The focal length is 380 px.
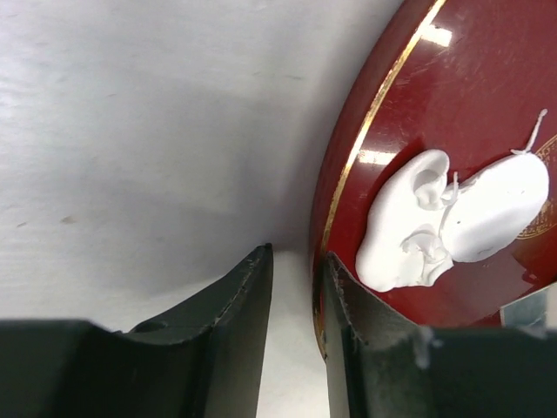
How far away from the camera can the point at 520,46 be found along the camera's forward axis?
0.435 ft

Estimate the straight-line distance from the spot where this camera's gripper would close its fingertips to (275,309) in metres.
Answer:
0.033

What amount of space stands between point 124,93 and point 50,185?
3.4 centimetres

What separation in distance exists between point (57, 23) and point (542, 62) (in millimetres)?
163

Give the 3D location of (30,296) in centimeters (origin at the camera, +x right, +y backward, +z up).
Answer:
(-8.0, -12.6, -2.8)

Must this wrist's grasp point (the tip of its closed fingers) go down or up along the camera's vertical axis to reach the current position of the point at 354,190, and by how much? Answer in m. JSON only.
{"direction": "up", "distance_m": 0.026}

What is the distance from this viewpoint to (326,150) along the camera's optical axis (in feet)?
0.436

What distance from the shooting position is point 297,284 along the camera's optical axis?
16.6cm

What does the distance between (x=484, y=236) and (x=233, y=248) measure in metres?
0.119

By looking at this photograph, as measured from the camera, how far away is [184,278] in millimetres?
143

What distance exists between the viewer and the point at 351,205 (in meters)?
0.143

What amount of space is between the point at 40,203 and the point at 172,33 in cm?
6.1

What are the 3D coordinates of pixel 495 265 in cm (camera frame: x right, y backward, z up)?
(11.8, -19.5, -3.1)

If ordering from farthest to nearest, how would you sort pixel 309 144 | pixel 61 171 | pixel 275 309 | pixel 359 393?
pixel 275 309 > pixel 309 144 > pixel 61 171 > pixel 359 393

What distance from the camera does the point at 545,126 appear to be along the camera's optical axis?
0.519 feet

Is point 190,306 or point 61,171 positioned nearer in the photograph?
point 190,306

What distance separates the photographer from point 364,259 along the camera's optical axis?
0.152 meters

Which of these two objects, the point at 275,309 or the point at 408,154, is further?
the point at 275,309

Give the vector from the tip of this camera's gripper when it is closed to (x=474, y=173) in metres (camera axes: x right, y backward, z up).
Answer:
(0.078, -0.007, 0.034)

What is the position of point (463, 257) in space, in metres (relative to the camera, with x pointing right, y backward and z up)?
(0.090, -0.176, -0.023)

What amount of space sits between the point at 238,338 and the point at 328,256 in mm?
50

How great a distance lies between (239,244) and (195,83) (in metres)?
0.061

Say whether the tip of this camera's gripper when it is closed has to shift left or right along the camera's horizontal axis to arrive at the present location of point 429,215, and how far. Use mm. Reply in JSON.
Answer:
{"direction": "right", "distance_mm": 56}

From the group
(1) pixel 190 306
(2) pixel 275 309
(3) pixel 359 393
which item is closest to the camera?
(3) pixel 359 393

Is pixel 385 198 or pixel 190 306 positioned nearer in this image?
pixel 190 306

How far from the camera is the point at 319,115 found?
0.420ft

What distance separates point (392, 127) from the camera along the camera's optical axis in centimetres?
13.1
